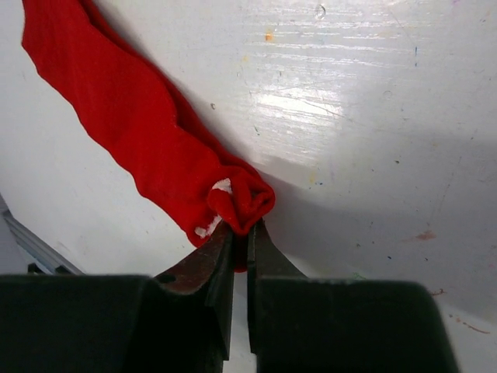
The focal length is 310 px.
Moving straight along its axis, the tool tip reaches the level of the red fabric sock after 5 centimeters.
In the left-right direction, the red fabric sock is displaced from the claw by 6 centimeters left.
